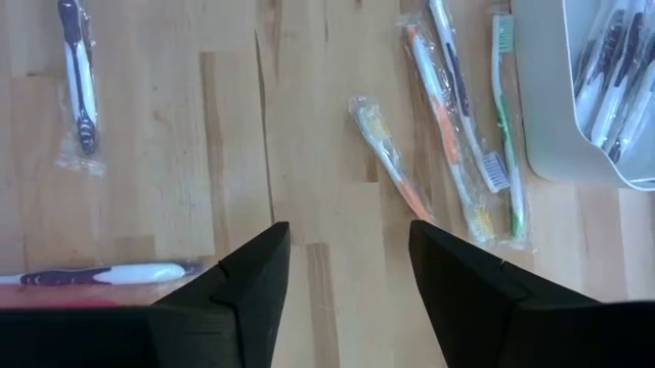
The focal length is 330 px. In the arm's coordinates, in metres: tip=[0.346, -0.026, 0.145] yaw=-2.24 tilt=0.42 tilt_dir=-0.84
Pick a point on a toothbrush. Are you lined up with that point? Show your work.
Toothbrush: pixel (489, 163)
Spot straight below the gripper: (324, 215)
Offset right in the image ≈ 0.130 m
Offset up in the image ≈ 0.042 m
Image right, in the arm's axes = (cos(yaw), sin(yaw)) = (cos(-2.24), sin(-2.24)) = (-0.620, -0.784)
Image up, in the arm's axes = (-sin(yaw), cos(yaw)) = (0.784, -0.620)
Move = offset right × image right + offset up × image up = 0.130 × (-0.620, -0.784) + 0.042 × (0.784, -0.620) = (-0.048, -0.128) m
Goal = tip + move = (0.346, -0.026) + (-0.048, -0.128) = (0.298, -0.154) m
Length of the move = √((-0.048)² + (-0.128)²) = 0.137 m
Lined up (within 0.02 m)? 0.137 ≥ 0.02, so no
